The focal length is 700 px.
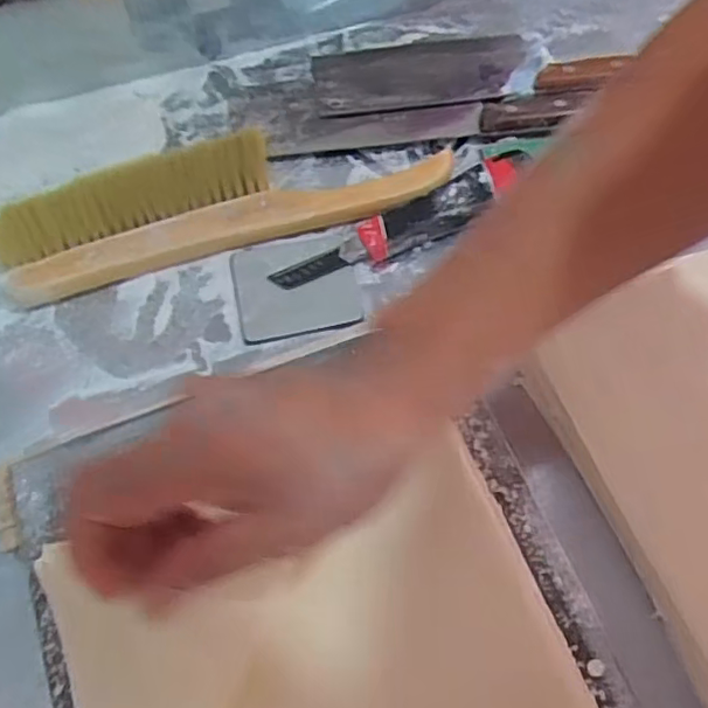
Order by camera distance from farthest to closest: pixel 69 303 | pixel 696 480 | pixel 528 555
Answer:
pixel 69 303
pixel 696 480
pixel 528 555

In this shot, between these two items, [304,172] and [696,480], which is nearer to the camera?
[696,480]

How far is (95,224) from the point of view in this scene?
1.677ft

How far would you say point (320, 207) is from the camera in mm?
517

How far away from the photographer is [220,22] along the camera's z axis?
0.60 m

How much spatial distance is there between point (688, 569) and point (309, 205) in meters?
0.35

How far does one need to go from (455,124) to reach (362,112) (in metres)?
0.08

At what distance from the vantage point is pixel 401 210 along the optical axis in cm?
51.3

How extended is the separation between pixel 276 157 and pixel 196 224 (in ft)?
0.32

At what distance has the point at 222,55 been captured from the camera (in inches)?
24.35

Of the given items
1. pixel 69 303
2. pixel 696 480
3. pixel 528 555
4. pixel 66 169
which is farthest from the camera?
pixel 66 169

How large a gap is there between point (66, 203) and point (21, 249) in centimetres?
4.6

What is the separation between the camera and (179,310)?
1.623 ft

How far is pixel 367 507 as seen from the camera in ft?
0.88

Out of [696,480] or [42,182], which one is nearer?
[696,480]

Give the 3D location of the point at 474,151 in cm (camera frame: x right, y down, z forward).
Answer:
(9.8, -16.5, 56.6)

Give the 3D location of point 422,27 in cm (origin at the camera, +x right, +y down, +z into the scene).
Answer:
(6.3, -30.2, 64.5)

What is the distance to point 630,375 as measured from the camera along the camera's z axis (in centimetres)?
42.2

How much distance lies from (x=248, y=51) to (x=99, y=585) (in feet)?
1.64

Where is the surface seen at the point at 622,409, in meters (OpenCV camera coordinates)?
(0.162, 0.034, 0.422)

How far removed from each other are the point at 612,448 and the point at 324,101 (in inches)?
14.14

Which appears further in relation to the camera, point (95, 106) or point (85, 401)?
point (95, 106)

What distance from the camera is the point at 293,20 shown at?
620mm
